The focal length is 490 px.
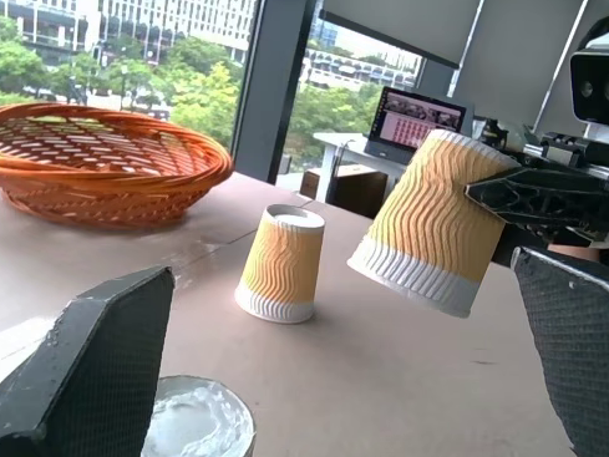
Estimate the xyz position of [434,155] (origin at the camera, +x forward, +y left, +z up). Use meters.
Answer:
(0.271, -0.071, 0.040)

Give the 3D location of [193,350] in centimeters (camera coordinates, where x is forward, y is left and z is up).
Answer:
(34.0, 7.7, -8.6)

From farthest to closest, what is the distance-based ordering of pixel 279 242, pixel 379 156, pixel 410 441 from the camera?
pixel 379 156, pixel 279 242, pixel 410 441

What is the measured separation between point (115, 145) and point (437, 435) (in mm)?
486

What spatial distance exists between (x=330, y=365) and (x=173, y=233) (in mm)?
231

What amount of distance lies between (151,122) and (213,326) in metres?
0.339

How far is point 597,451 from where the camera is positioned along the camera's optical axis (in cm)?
7.4

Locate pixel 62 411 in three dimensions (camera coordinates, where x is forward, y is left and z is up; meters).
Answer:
(0.059, 0.030, -0.023)

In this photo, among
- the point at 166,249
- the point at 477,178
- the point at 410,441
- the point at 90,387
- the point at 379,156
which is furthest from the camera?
the point at 379,156

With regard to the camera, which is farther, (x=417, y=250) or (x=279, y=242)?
(x=279, y=242)

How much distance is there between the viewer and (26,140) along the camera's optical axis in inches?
21.16

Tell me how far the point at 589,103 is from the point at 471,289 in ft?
0.435

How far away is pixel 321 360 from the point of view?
0.371 meters

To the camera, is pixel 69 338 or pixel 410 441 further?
pixel 410 441

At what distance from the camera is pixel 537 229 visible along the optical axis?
0.897 feet

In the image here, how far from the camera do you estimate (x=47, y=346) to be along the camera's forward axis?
0.067m

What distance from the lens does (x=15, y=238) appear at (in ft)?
1.370

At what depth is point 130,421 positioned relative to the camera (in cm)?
7.7

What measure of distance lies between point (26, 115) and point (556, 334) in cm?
59.6

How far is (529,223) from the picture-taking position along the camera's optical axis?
26.6cm

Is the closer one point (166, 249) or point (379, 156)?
point (166, 249)

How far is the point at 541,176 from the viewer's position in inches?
10.17
